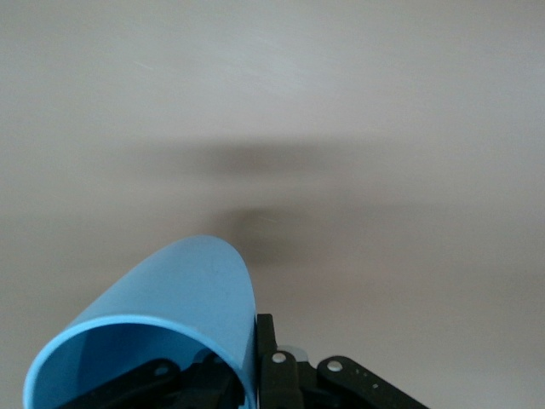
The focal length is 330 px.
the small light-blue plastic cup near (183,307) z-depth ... 11 cm
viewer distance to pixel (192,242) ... 20 cm
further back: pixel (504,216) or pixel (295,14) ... Pixel (504,216)
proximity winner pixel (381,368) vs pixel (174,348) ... Pixel (174,348)
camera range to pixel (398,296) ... 36 cm
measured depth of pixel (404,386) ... 40 cm
